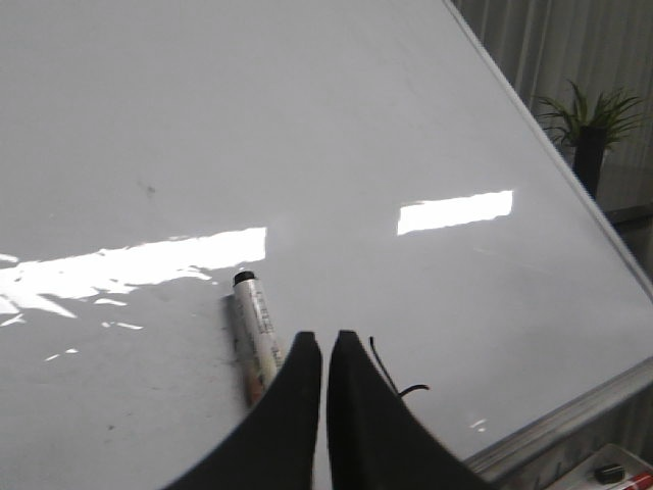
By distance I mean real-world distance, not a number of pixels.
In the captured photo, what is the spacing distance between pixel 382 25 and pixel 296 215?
0.30m

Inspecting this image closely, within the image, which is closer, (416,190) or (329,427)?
(329,427)

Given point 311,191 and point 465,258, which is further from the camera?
point 465,258

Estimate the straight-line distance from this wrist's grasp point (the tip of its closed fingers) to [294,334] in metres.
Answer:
0.20

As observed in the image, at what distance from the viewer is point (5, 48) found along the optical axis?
314 mm

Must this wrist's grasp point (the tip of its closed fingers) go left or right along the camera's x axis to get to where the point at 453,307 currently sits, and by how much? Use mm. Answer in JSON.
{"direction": "right", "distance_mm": 98}

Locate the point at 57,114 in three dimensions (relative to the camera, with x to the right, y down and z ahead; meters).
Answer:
(-0.164, -0.067, 0.309)

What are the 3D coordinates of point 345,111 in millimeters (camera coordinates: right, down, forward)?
(16, -100, 446)

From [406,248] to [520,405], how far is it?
0.14m

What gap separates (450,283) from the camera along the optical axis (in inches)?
15.73

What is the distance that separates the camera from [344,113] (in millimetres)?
445

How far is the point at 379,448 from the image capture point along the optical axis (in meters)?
0.07

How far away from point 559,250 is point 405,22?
0.30 meters

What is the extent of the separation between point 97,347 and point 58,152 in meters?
0.12

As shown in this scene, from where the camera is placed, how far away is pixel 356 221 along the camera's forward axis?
385mm

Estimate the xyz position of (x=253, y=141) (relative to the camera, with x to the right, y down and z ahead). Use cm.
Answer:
(-5.5, -6.2, 37.5)

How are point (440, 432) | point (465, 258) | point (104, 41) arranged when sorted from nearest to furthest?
1. point (440, 432)
2. point (104, 41)
3. point (465, 258)

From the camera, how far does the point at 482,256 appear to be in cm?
43.7

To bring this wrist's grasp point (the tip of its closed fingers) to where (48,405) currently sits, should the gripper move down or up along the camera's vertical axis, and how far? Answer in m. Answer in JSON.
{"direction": "down", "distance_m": 0.050}

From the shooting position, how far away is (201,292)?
0.30m

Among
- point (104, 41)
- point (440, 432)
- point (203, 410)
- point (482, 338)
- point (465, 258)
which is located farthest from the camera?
point (465, 258)

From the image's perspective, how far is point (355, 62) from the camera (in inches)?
19.41

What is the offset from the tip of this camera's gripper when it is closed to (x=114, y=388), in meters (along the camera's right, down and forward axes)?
(-0.104, 0.047, 0.133)

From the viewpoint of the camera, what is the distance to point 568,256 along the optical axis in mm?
505

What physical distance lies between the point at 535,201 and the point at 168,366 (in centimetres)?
41.0

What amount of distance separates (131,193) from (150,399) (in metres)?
0.12
